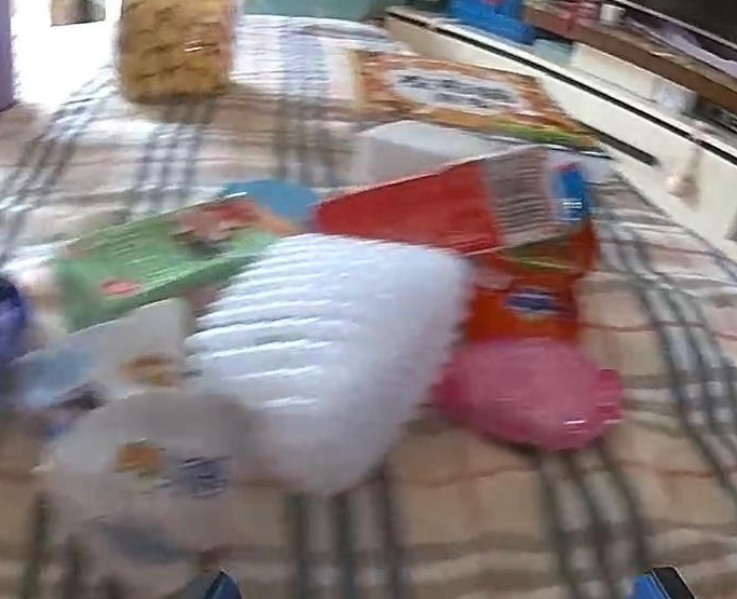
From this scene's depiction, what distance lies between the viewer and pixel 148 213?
309 mm

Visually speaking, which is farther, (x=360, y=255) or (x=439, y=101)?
(x=439, y=101)

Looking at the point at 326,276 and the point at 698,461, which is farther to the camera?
the point at 698,461

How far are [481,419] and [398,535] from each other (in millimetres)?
51

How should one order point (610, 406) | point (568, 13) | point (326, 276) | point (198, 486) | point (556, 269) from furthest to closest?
1. point (568, 13)
2. point (556, 269)
3. point (610, 406)
4. point (326, 276)
5. point (198, 486)

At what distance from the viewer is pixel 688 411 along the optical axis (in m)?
0.242

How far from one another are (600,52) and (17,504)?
160.3cm

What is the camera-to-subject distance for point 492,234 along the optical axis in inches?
8.73

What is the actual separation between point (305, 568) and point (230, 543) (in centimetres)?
2.2

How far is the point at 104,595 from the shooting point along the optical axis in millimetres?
153

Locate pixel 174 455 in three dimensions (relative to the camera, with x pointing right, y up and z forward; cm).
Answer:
(-4.4, -3.4, 14.2)

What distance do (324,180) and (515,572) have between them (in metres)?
0.243

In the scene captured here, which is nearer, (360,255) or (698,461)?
(360,255)

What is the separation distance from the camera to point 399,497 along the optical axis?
192mm

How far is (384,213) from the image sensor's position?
232mm

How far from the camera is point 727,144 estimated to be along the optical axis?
1292 millimetres

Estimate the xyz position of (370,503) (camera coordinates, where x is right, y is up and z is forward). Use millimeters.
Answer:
(0, -60, 189)

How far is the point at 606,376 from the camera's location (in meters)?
0.222

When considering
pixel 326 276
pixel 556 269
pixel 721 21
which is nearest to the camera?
pixel 326 276

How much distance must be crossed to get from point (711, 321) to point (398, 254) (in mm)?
174

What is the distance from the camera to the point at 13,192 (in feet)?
1.065

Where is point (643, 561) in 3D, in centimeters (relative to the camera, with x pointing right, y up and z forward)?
(8.3, -7.8, 17.7)

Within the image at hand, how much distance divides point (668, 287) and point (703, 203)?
4.059 ft
